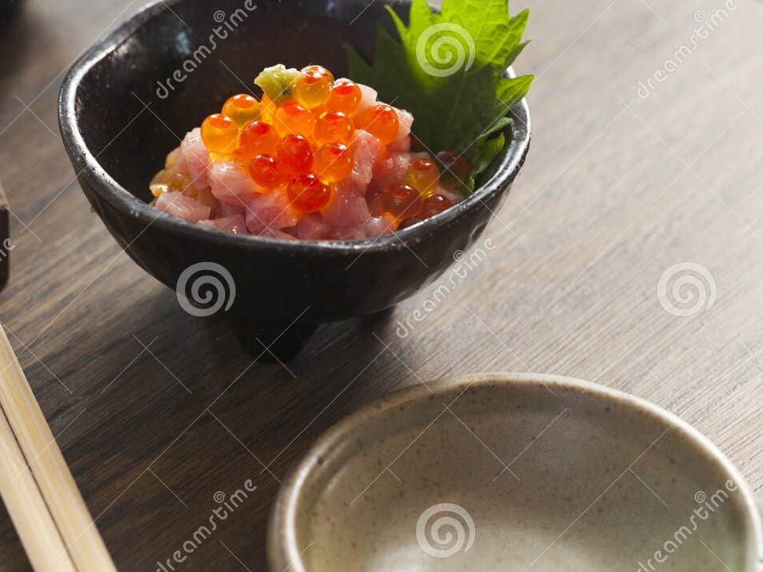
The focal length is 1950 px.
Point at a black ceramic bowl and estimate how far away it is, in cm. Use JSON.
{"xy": [191, 87], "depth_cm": 42.0}
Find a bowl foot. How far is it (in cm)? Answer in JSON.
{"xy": [274, 338], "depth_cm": 37.6}
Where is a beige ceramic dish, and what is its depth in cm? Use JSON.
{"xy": [515, 491], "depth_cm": 35.0}
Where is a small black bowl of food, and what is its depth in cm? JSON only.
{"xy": [298, 143], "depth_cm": 36.0}
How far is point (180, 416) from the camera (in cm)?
37.1
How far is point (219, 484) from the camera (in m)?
0.357
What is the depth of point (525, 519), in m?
0.348
